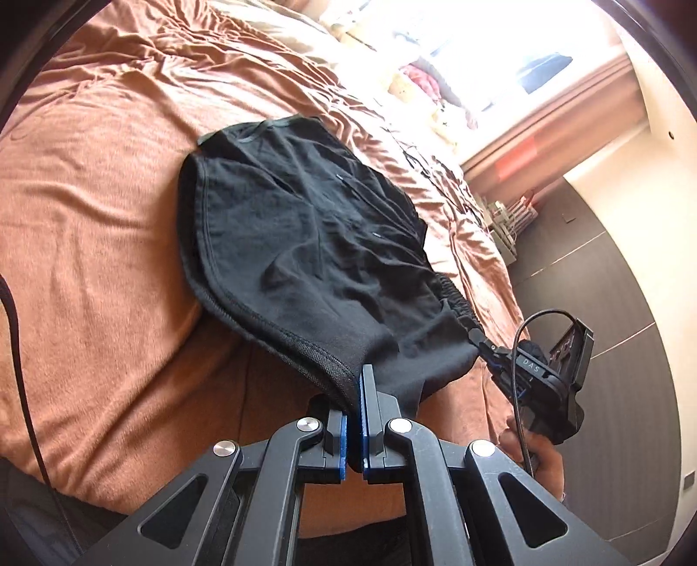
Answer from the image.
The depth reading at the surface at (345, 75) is 739 mm.
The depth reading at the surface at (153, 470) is 99 mm.
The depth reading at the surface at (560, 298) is 1285 mm.
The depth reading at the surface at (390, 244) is 315 mm.
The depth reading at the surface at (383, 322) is 257 mm.
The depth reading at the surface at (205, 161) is 189 mm.
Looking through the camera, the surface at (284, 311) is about 153 mm away.
